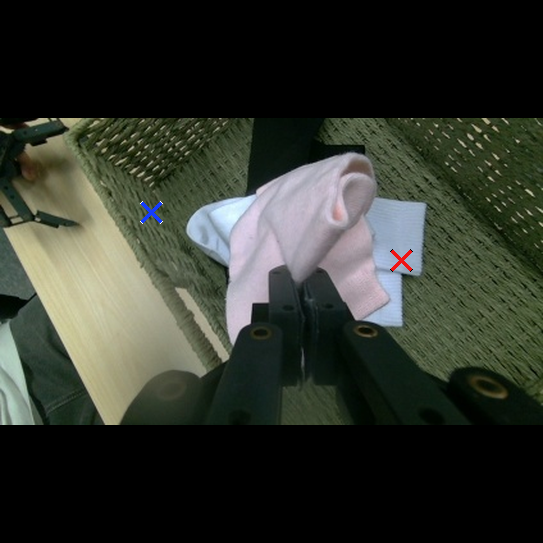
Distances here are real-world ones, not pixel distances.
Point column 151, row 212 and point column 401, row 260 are 24.1 cm apart.
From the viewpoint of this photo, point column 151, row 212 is 27.1 cm away.
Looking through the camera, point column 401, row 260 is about 25.2 cm away.
